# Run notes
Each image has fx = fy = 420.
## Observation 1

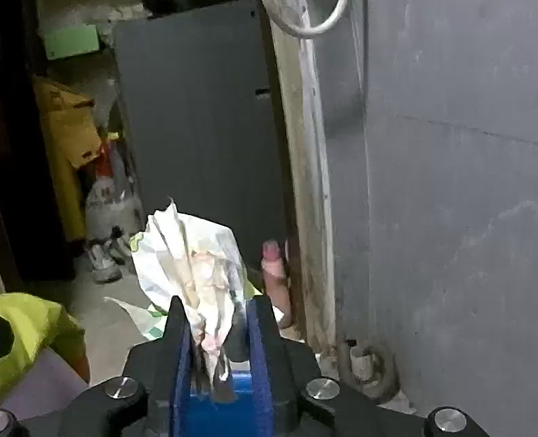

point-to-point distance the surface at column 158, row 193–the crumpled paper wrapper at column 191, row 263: 1048mm
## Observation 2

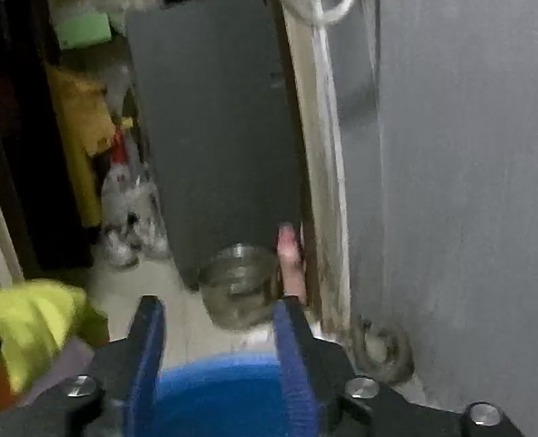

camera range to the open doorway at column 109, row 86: 1683mm
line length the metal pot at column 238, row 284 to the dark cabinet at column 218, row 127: 430mm
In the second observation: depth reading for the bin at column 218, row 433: 397mm
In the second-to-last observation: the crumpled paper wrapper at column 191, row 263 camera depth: 119mm
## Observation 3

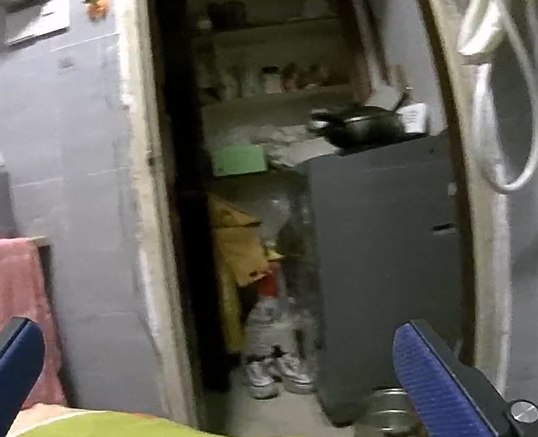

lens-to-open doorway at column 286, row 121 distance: 2088mm
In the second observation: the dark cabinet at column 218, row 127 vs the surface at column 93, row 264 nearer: The dark cabinet at column 218, row 127
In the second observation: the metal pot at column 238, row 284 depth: 1078mm
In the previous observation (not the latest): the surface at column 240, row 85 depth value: 1118mm
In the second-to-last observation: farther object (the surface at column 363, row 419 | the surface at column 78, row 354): The surface at column 78, row 354
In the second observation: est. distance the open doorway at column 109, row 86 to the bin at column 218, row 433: 1650mm
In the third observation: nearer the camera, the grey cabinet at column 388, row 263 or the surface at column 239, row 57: The grey cabinet at column 388, row 263
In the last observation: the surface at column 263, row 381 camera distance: 1545mm
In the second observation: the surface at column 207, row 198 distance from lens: 1189mm
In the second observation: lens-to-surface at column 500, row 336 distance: 549mm
